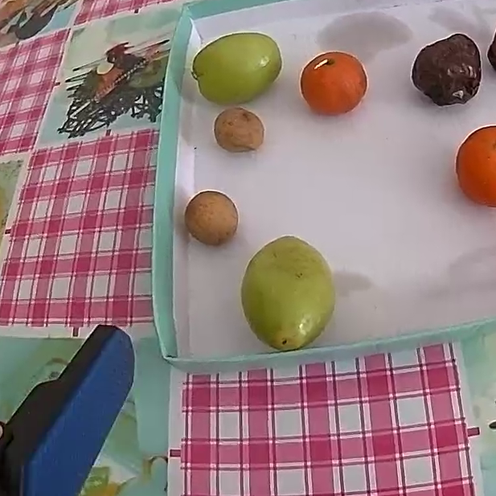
- Compared to the green mango-like fruit @ 288,292, which way vertically is the rounder green fruit @ 236,67 in the image, down or up?
- Up.
- Is the green mango-like fruit @ 288,292 too wide for fingers limited to a 30 mm opening?
- Yep.
- Is the width of the rounder green fruit @ 236,67 small enough for fingers that open to 100 mm?
- Yep.
